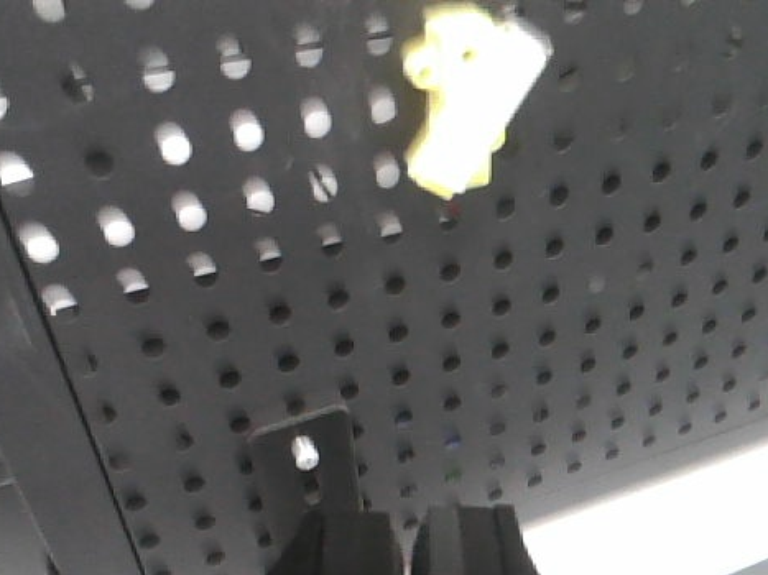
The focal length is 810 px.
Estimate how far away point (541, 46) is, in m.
0.175
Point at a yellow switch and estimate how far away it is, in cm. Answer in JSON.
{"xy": [466, 97], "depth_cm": 17.8}
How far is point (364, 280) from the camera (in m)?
0.210
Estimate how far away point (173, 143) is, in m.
0.174
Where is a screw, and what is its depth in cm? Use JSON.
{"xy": [305, 455], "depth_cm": 22.9}
